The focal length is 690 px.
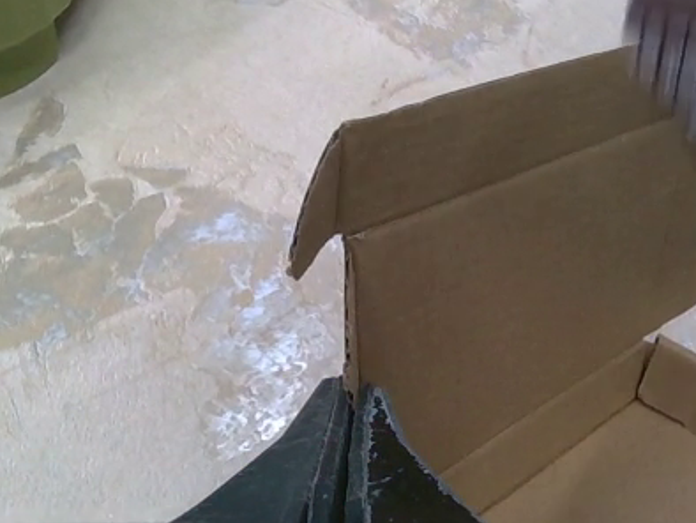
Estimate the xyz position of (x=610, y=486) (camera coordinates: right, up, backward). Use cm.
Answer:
(8.2, -7.0, -20.7)

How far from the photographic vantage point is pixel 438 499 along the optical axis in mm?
83

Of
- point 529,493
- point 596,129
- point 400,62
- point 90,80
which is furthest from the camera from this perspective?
point 400,62

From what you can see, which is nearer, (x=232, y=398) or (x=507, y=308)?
(x=507, y=308)

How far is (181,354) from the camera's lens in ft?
0.76

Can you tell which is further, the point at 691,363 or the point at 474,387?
the point at 691,363

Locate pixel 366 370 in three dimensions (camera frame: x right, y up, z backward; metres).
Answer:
(0.004, -0.023, -0.143)

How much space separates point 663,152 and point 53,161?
21.9 cm

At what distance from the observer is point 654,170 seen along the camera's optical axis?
0.18 meters

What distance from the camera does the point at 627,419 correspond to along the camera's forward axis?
22.6 centimetres

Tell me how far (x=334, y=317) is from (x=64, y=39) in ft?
0.59

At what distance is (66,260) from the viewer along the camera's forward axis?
0.816 feet

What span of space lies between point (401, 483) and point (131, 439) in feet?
0.49

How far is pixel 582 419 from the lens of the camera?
8.35 inches

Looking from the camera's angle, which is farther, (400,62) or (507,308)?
(400,62)

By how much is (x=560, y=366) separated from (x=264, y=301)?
0.11m

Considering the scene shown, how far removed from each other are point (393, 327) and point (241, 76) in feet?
0.66

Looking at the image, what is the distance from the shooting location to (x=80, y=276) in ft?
0.81

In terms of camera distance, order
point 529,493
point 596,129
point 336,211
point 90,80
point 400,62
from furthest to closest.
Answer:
point 400,62 → point 90,80 → point 529,493 → point 596,129 → point 336,211

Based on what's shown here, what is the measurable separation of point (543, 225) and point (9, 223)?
0.19 meters

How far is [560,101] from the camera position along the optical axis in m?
0.14

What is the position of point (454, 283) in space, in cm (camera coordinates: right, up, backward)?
(2.3, -0.5, -14.9)

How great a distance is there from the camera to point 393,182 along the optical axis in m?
0.12
